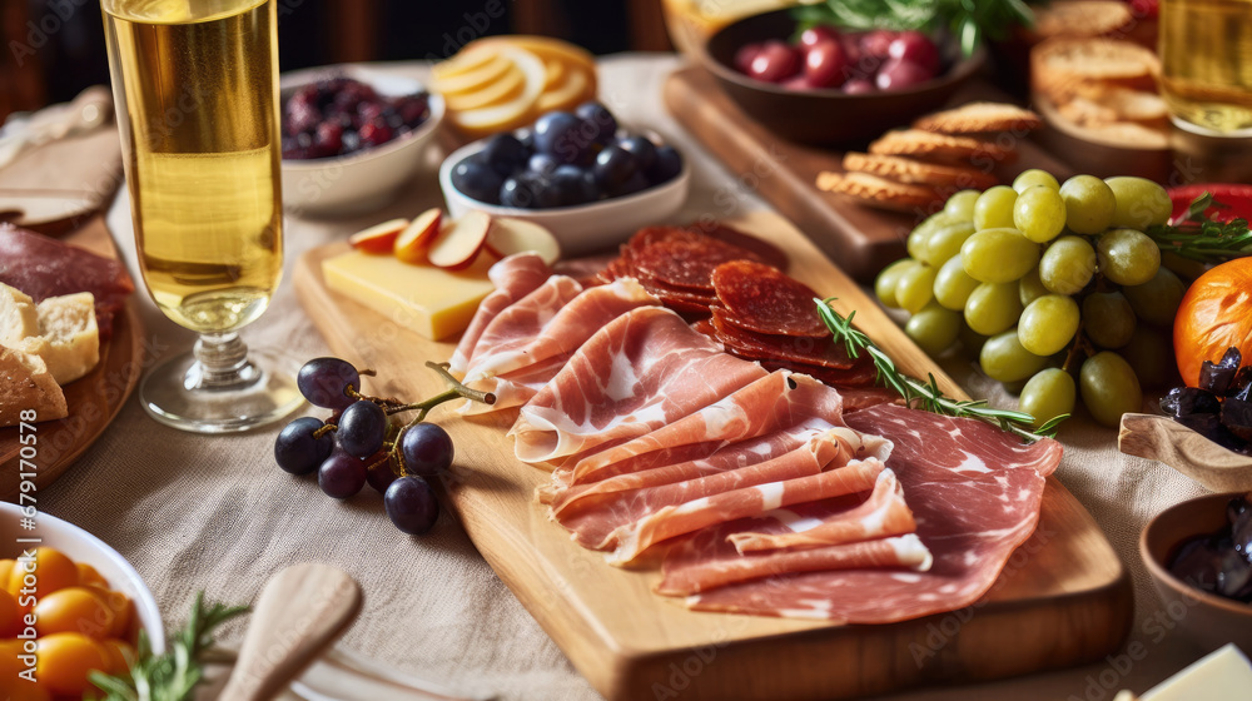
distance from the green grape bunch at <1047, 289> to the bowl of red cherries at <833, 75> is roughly 229 millimetres
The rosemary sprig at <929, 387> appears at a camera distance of 640 millimetres.
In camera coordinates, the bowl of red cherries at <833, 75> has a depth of 839 millimetres.
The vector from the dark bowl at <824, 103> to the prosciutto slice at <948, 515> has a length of 293 millimetres.
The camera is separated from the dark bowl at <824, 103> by 815 millimetres.
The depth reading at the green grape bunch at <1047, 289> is 651 millimetres.
